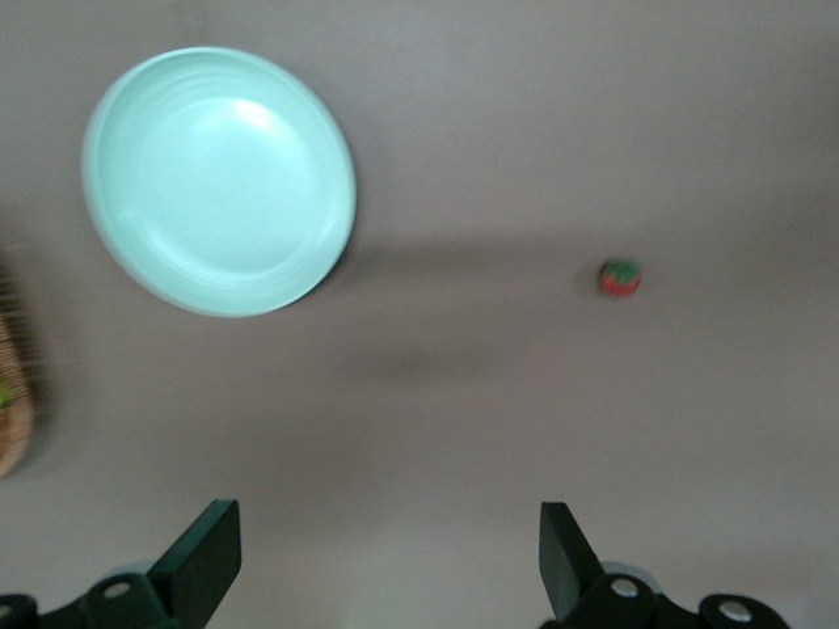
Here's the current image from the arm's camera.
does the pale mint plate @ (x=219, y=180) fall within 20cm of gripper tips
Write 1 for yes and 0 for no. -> 0
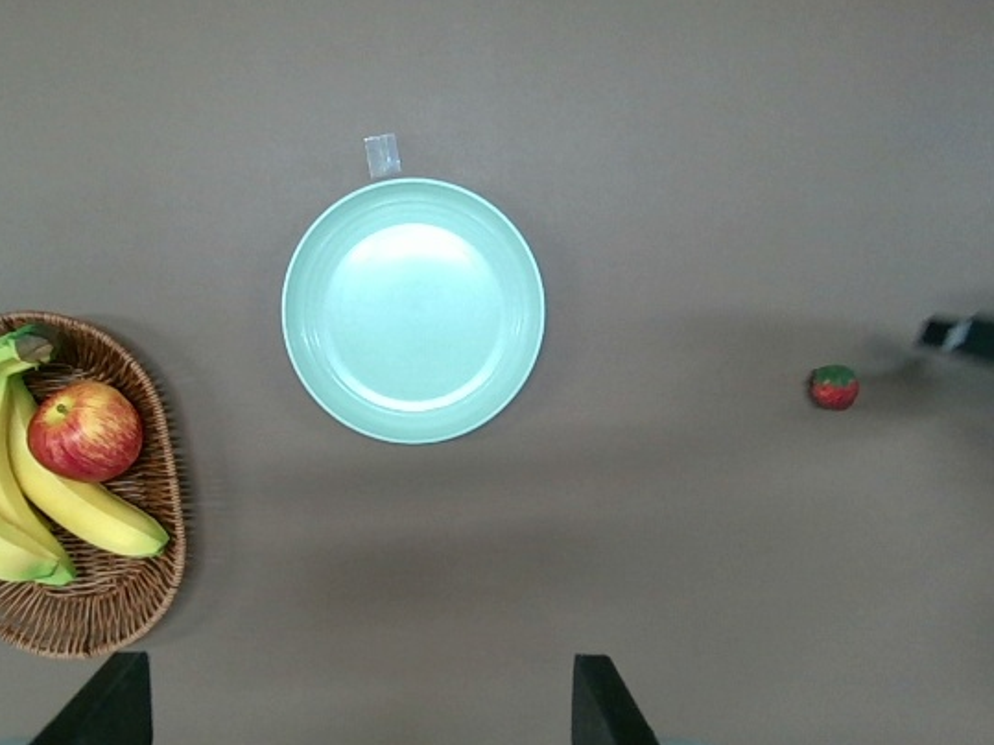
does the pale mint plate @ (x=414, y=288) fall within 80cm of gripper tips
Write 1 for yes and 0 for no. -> 1
